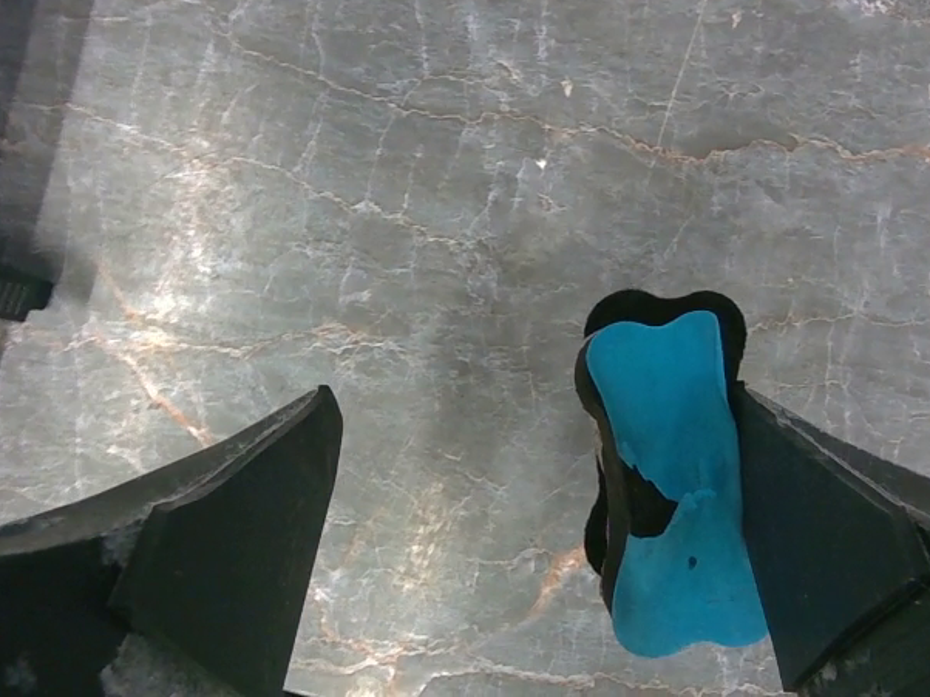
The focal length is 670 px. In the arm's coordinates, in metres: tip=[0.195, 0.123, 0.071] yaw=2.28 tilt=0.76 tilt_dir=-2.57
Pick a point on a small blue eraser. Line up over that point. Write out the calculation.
Small blue eraser: pixel (668, 465)
Where the gripper would land: (507, 353)
Offset right in the image ~ 0.024 m
Offset up in the image ~ -0.009 m
Image right, in the arm's axes = (cos(yaw), sin(yaw)) = (cos(2.28), sin(2.28)) = (-0.651, 0.759)
Image up, in the arm's axes = (-sin(yaw), cos(yaw)) = (-0.759, -0.651)
Move = offset right * image right + offset up * image up = 0.024 * (-0.651, 0.759) + (-0.009) * (-0.759, -0.651) = (-0.009, 0.024) m
Target = tip + move = (0.195, 0.123) + (-0.009, 0.024) = (0.186, 0.147) m
Distance to move = sqrt((-0.009)**2 + 0.024**2) = 0.026 m
Lined up to begin with (within 0.02 m)? 0.026 >= 0.02, so no
